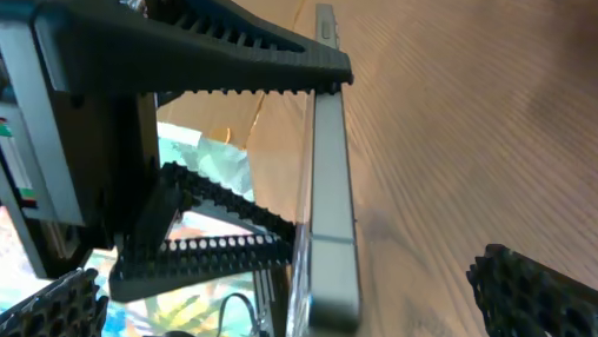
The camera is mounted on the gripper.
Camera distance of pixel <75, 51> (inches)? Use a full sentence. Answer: Pixel <75, 51> lies at roughly 3.0 in from the camera.
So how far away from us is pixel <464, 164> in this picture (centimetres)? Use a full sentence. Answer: Pixel <464, 164> has a depth from the camera of 26.6 cm.
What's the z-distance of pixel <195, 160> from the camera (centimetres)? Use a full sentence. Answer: The estimated depth of pixel <195, 160> from the camera is 89.3 cm.
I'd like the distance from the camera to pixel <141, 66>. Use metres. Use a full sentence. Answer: Pixel <141, 66> lies at roughly 0.085 m from the camera.
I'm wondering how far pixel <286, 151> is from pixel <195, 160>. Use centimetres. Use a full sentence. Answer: Going straight from pixel <195, 160> to pixel <286, 151> covers 37.0 cm.
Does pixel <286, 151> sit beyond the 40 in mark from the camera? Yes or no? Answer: no
